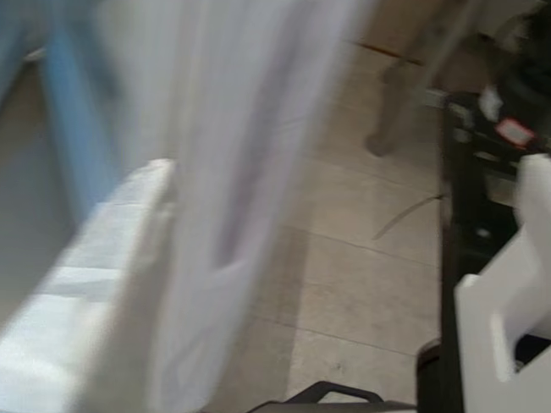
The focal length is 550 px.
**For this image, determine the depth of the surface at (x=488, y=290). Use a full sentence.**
Relative to the camera, the surface at (x=488, y=290) sits at a depth of 45.0 centimeters.

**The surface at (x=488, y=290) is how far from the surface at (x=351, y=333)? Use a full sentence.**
The surface at (x=351, y=333) and the surface at (x=488, y=290) are 93.0 centimeters apart.

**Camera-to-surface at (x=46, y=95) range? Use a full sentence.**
From where the picture was taken, the surface at (x=46, y=95) is about 53.1 centimeters away.

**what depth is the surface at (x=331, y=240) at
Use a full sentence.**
The camera's distance to the surface at (x=331, y=240) comes out to 150.1 centimeters.

